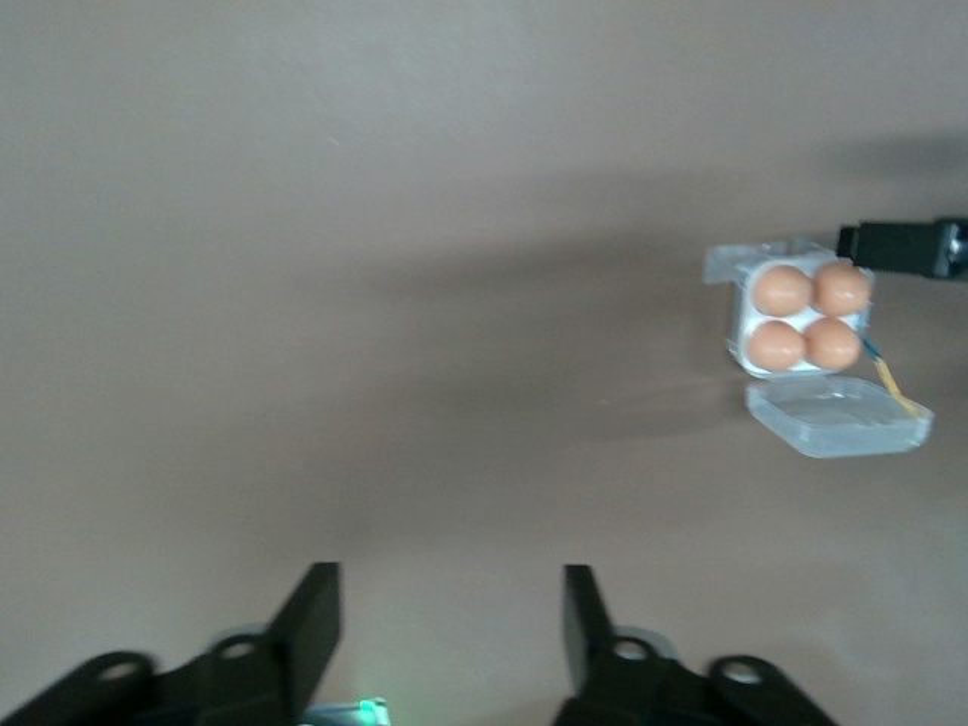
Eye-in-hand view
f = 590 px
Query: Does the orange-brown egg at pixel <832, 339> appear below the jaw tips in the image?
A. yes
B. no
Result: B. no
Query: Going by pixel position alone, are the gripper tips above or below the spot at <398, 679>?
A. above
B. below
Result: A. above
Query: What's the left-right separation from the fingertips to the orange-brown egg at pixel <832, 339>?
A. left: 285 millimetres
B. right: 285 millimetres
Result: B. right: 285 millimetres
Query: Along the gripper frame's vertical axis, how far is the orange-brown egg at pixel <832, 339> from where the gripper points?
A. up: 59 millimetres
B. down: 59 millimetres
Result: A. up: 59 millimetres
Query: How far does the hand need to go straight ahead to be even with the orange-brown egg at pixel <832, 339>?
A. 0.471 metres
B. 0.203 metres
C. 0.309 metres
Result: C. 0.309 metres
